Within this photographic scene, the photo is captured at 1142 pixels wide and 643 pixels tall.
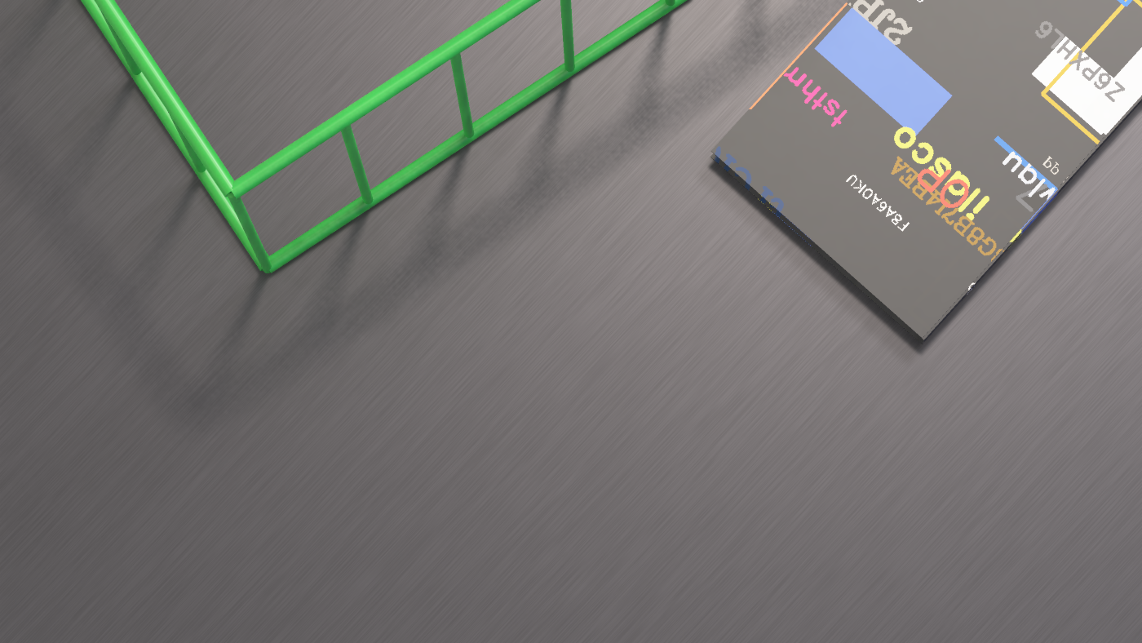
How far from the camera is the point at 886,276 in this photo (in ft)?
6.914

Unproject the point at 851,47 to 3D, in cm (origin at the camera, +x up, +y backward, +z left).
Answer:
(11.5, -212.1, -11.8)

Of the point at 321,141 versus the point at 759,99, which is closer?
the point at 321,141

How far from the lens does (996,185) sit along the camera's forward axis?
211.2 centimetres

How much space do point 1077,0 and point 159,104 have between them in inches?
15.39

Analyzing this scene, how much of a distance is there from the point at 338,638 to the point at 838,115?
0.304 metres

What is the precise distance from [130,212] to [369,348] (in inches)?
4.62

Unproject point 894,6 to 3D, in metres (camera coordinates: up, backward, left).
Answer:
(0.133, -2.124, -0.137)

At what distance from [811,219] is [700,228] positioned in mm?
49

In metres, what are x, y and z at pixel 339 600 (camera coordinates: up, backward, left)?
(-0.117, -2.106, 0.097)

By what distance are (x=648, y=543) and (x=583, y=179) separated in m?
0.157

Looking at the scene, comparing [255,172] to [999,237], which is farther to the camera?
[999,237]

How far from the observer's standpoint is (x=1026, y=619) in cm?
210.1

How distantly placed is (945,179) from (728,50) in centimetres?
10.9

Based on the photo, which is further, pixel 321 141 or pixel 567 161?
pixel 567 161

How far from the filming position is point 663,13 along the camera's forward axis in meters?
2.134

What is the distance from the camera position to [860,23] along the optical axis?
2123mm

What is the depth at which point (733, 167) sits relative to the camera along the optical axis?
2115 mm

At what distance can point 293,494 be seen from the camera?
2.112m

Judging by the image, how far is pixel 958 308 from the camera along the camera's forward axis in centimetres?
212.0

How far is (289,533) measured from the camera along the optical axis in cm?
211.0
